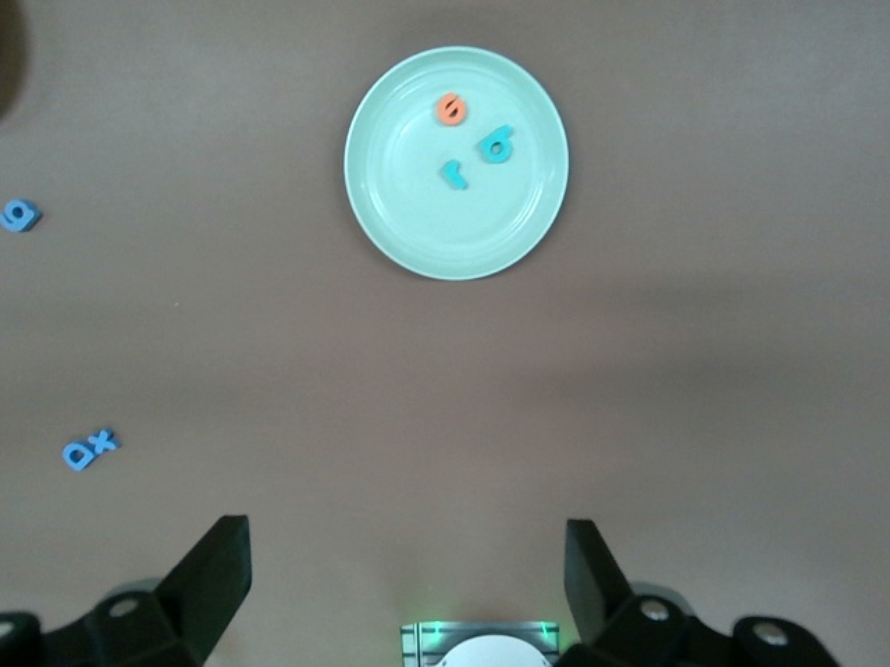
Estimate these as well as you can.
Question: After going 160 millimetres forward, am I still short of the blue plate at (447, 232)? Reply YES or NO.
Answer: YES

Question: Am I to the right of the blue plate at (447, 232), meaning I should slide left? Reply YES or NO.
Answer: NO

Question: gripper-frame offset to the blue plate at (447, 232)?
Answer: 13 millimetres to the right, 116 millimetres up and 366 millimetres forward

